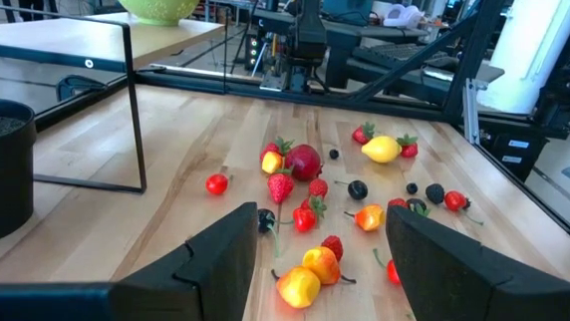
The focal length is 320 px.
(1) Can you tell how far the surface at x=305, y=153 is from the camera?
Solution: 43.6 centimetres
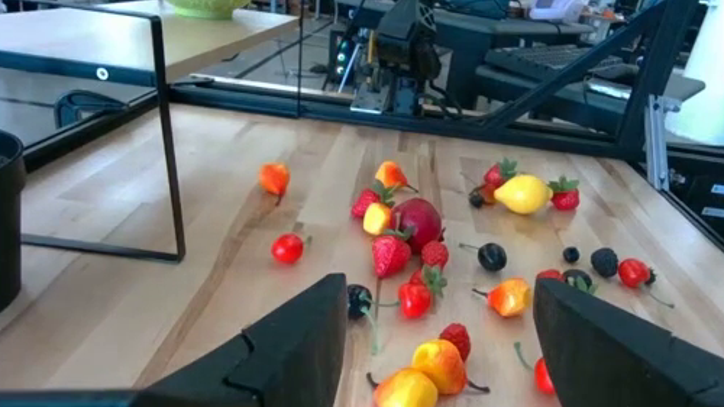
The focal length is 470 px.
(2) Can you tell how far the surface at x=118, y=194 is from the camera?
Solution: 47.6 centimetres
